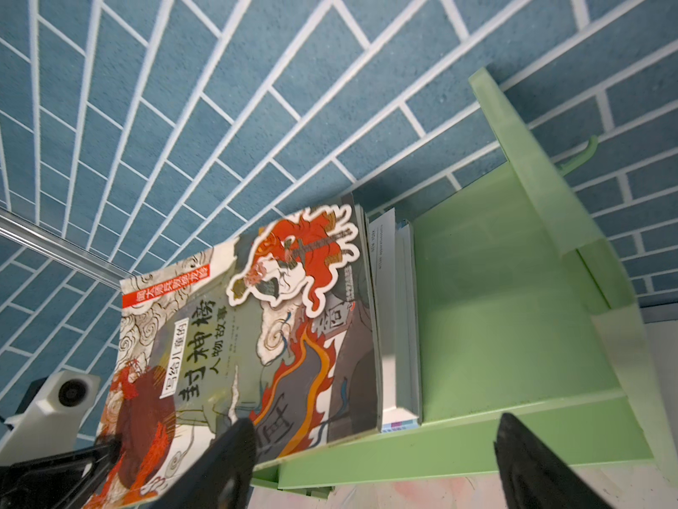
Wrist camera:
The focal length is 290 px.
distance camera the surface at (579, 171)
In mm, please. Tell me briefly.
From where the picture was taken, the surface at (579, 171) is about 248 mm away.
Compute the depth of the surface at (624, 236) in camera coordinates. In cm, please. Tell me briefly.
In camera coordinates, the surface at (624, 236) has a depth of 28.1 cm.
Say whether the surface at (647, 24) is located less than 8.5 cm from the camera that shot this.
no
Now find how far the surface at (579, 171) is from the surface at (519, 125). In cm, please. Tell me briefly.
Between the surface at (519, 125) and the surface at (579, 171), the distance is 17.4 cm.
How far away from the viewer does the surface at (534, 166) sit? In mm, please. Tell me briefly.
The depth of the surface at (534, 166) is 115 mm.
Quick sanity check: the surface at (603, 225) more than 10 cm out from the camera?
yes
